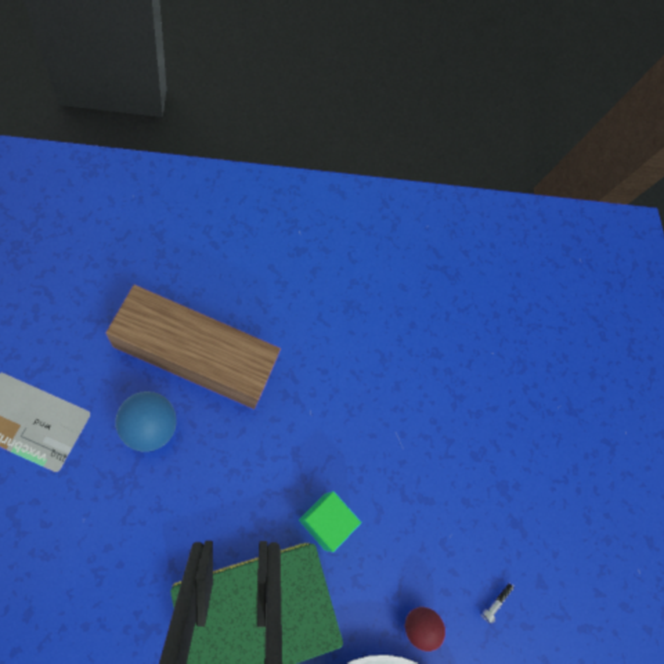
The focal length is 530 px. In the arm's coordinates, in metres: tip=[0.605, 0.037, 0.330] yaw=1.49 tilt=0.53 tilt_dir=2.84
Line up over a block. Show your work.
Block: pixel (192, 346)
Where the gripper would land: (212, 540)
Offset right in the picture: about -0.024 m
Offset up in the picture: about 0.150 m
Picture right, in the arm's axes = (cos(yaw), sin(yaw)) = (cos(1.49), sin(1.49)) = (0.081, 0.997)
Picture up, in the arm's axes = (-sin(yaw), cos(yaw)) = (-0.997, 0.081)
Move = offset right * picture right + offset up * picture up = -0.024 * (0.081, 0.997) + 0.150 * (-0.997, 0.081) = (-0.151, -0.012) m
Goal = tip + move = (0.605, 0.037) + (-0.151, -0.012) = (0.454, 0.025) m
Distance to move = sqrt((-0.151)^2 + (-0.012)^2) = 0.151 m
Already lined up (within 0.02 m)? 0.151 >= 0.02, so no
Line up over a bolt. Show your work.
Bolt: pixel (497, 605)
Where the gripper would land: (212, 540)
Offset right in the picture: about 0.231 m
Offset up in the picture: about -0.048 m
Picture right, in the arm's axes = (cos(yaw), sin(yaw)) = (cos(1.49), sin(1.49)) = (0.081, 0.997)
Picture up, in the arm's axes = (-sin(yaw), cos(yaw)) = (-0.997, 0.081)
Move = offset right * picture right + offset up * picture up = 0.231 * (0.081, 0.997) + (-0.048) * (-0.997, 0.081) = (0.067, 0.226) m
Goal = tip + move = (0.605, 0.037) + (0.067, 0.226) = (0.672, 0.263) m
Distance to move = sqrt(0.067^2 + 0.226^2) = 0.236 m
Already lined up (within 0.02 m)? 0.236 >= 0.02, so no
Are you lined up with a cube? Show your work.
Cube: pixel (329, 522)
Where the gripper would land: (212, 540)
Offset right in the picture: about 0.089 m
Offset up in the picture: about 0.014 m
Picture right, in the arm's axes = (cos(yaw), sin(yaw)) = (cos(1.49), sin(1.49)) = (0.081, 0.997)
Picture up, in the arm's axes = (-sin(yaw), cos(yaw)) = (-0.997, 0.081)
Move = offset right * picture right + offset up * picture up = 0.089 * (0.081, 0.997) + 0.014 * (-0.997, 0.081) = (-0.007, 0.090) m
Goal = tip + move = (0.605, 0.037) + (-0.007, 0.090) = (0.598, 0.127) m
Distance to move = sqrt((-0.007)^2 + 0.090^2) = 0.090 m
Lined up (within 0.02 m)? 0.090 >= 0.02, so no
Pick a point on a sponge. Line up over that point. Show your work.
Sponge: pixel (238, 613)
Where the gripper would land: (212, 540)
Offset right in the picture: about 0.020 m
Offset up in the picture: about -0.050 m
Picture right, in the arm's axes = (cos(yaw), sin(yaw)) = (cos(1.49), sin(1.49)) = (0.081, 0.997)
Picture up, in the arm's axes = (-sin(yaw), cos(yaw)) = (-0.997, 0.081)
Move = offset right * picture right + offset up * picture up = 0.020 * (0.081, 0.997) + (-0.050) * (-0.997, 0.081) = (0.051, 0.016) m
Goal = tip + move = (0.605, 0.037) + (0.051, 0.016) = (0.656, 0.053) m
Distance to move = sqrt(0.051^2 + 0.016^2) = 0.053 m
Already lined up (within 0.02 m)? 0.053 >= 0.02, so no
